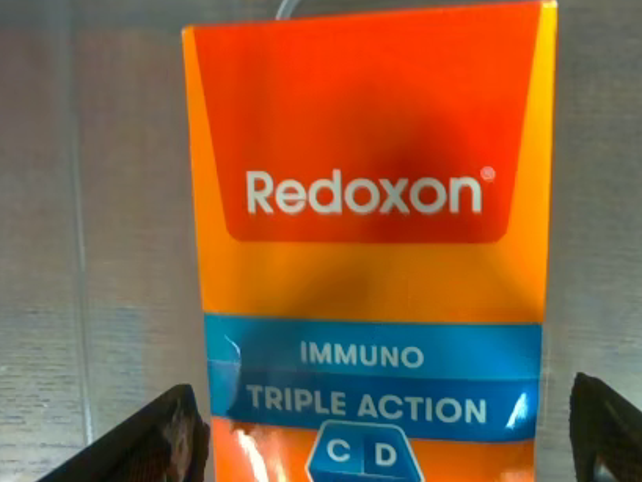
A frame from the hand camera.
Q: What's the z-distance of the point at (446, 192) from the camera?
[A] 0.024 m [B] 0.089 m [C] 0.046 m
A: B
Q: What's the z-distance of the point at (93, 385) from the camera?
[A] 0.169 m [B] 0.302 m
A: A
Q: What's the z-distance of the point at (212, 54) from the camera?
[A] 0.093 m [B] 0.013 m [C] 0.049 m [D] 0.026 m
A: A
